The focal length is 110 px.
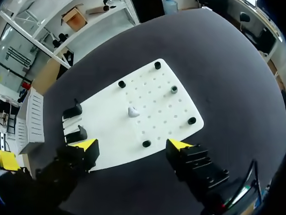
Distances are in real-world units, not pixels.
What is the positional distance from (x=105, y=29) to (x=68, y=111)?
1.783 m

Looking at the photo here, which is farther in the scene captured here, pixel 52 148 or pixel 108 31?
pixel 108 31

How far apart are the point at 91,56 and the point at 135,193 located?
15.05 inches

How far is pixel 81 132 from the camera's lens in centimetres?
17.3

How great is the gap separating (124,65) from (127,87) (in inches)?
2.57

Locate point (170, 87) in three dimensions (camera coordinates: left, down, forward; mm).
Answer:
(-50, -36, 187)

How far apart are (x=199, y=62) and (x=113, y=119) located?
217 millimetres

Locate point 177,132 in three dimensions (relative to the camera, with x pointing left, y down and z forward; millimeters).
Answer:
(-57, 41, 163)

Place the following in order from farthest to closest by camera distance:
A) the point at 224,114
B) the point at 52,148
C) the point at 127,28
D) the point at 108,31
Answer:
the point at 108,31 > the point at 127,28 > the point at 52,148 > the point at 224,114

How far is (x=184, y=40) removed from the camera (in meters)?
0.215

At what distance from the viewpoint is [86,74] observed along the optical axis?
10.20 inches

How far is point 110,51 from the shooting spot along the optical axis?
0.261 metres

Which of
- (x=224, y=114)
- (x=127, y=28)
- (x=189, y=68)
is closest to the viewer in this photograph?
(x=224, y=114)

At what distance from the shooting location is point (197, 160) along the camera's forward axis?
70 millimetres

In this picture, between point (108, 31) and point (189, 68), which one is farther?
point (108, 31)

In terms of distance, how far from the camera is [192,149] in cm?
8.1

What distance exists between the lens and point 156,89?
0.630 ft

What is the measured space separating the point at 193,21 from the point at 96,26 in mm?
1674

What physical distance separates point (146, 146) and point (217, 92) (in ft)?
0.547

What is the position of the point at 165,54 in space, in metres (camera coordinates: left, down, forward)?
(-0.053, -0.120, 0.215)

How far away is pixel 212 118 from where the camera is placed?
0.159 m

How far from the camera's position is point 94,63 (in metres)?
0.263

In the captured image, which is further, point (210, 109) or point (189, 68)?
point (189, 68)
